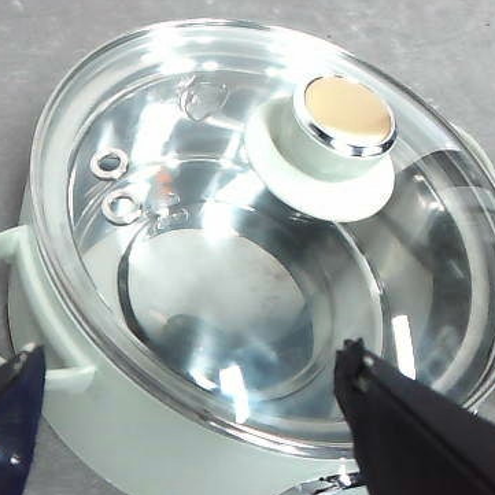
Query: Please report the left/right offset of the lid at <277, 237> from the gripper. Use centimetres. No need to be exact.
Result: right by 6
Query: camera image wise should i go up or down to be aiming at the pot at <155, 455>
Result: down
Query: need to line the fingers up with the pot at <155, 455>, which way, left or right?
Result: left
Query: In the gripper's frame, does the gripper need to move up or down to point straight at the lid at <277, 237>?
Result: down
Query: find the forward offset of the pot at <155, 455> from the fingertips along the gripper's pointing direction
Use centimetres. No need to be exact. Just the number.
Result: 10
